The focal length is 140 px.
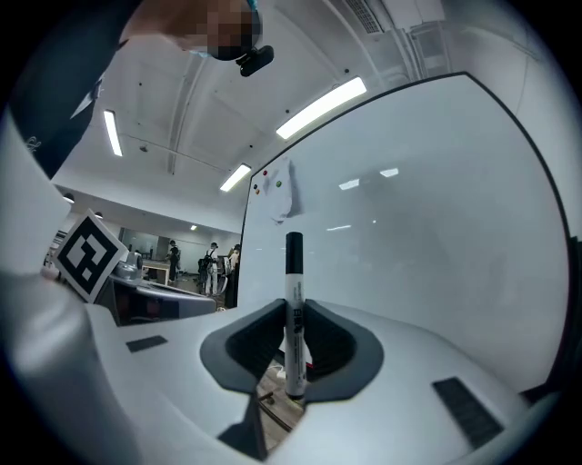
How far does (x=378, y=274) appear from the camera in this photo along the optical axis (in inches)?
10.72

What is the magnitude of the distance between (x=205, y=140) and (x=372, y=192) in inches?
135.14

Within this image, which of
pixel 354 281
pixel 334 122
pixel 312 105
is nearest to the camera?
pixel 354 281

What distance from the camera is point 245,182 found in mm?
3477

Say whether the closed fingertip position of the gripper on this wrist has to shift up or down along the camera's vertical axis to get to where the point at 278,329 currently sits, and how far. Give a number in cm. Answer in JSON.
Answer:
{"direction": "down", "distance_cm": 2.3}

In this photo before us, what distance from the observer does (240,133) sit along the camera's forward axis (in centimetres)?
222.9

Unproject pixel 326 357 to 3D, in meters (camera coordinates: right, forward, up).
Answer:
(0.022, 0.070, -0.082)

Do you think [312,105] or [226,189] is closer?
[312,105]

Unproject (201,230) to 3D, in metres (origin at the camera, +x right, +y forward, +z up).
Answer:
(-3.416, 4.605, 0.074)

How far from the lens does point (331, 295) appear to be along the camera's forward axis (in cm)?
34.1

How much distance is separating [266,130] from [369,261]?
2723 millimetres

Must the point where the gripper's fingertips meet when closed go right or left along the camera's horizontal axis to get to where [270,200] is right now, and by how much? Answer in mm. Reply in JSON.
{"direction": "left", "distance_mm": 97}

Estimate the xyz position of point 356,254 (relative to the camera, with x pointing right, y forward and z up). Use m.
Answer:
(0.159, 0.318, -0.056)

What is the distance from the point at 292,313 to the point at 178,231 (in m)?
5.685

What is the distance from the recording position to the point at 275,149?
2498mm

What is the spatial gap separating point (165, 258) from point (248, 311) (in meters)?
5.824

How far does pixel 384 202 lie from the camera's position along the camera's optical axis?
29.3 cm

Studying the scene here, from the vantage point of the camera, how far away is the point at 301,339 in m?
0.097

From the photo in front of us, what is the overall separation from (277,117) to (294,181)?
2167 mm

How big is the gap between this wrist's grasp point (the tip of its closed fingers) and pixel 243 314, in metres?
0.040

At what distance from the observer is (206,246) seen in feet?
15.389

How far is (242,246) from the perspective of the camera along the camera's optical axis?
765mm

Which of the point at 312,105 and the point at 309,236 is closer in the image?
the point at 309,236

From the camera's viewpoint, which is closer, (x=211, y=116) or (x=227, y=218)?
(x=211, y=116)

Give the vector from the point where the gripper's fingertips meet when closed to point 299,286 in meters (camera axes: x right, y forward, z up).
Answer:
(0.013, 0.001, 0.009)

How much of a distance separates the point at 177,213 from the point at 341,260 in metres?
4.420

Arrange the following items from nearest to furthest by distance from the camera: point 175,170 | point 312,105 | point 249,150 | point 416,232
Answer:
point 416,232 → point 312,105 → point 249,150 → point 175,170
